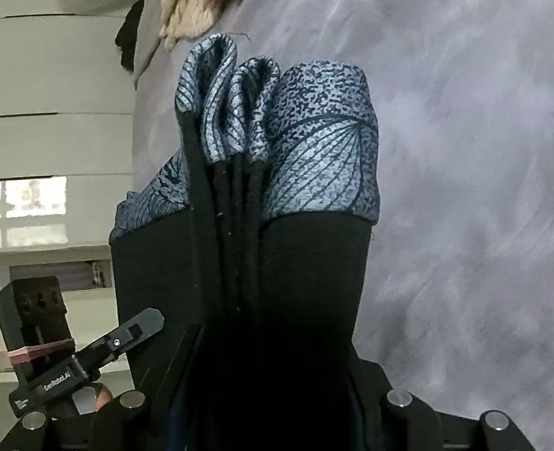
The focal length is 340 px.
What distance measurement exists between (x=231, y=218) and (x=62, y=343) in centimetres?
27.9

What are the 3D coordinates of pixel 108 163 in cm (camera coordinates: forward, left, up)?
(174.6, 93.7, 36.0)

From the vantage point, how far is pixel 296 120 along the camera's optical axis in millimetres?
99

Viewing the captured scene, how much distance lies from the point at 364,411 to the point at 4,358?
3.656 metres

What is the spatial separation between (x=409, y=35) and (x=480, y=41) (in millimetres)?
53

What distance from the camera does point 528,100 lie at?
0.446 ft

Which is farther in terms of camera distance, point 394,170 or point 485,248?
point 394,170

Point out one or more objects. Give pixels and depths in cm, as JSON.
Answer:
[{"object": "pants", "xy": [288, 313], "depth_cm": 8.7}]

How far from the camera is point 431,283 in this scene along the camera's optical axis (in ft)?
0.610

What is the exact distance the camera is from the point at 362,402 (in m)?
0.075

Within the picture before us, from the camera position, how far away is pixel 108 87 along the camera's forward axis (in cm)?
174.8

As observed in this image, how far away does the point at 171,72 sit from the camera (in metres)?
0.679

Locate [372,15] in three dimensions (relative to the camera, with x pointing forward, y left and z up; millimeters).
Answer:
(214, -71, 156)

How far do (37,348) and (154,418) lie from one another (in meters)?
0.236

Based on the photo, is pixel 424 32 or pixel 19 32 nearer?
pixel 424 32

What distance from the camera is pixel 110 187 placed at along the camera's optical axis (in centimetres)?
175.0

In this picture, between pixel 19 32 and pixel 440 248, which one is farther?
pixel 19 32

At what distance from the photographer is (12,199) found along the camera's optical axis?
4.780 ft
